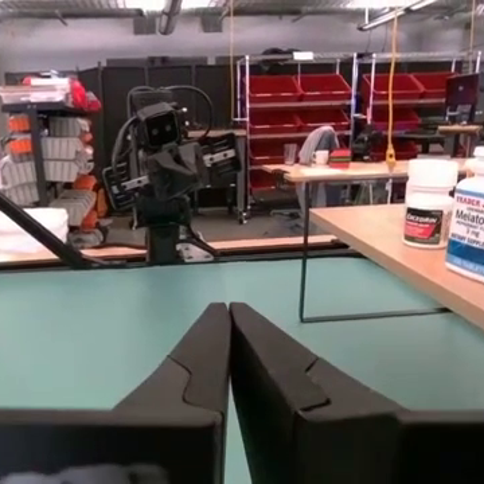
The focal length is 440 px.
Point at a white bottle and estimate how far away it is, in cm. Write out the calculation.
Location: (433, 174)
Edge pixels: (424, 248), (434, 159)
Apparent size = √((434 − 424)² + (248 − 159)²) = 90 px
Actual size ≈ 7.3 cm
Depth = focal length × actual size ÷ apparent size = 440 × 7.3 ÷ 90 = 35.7 cm
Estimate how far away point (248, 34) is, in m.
4.652
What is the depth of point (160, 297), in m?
0.637
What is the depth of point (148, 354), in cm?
48.7
